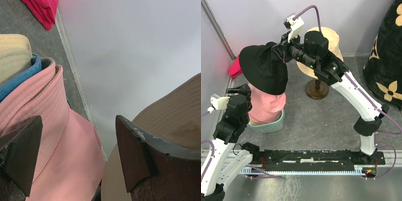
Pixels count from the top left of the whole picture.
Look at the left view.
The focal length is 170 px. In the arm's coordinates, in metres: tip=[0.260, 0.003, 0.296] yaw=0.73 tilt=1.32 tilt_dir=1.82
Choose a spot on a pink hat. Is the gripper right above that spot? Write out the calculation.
Pink hat: at (52, 133)
Spot straight below the gripper: (50, 120)
Error right in the image ~ 0.004 m
Error up in the image ~ -0.013 m
Image right, in the arm's axes = (cos(yaw), sin(yaw)) = (cos(0.73), sin(0.73)) = (0.745, 0.667)
Image up, in the arm's axes = (-sin(yaw), cos(yaw)) = (-0.667, 0.745)
Move = error right * image right + error up * image up = 0.004 * (0.745, 0.667) + (-0.013) * (-0.667, 0.745) = (0.012, -0.007) m
Target = tip + move = (0.260, 0.003) + (0.012, -0.007) = (0.272, -0.004) m
Length of the move = sqrt(0.012**2 + (-0.007)**2) = 0.014 m
Lined up (within 0.02 m)? 0.014 < 0.02, so yes
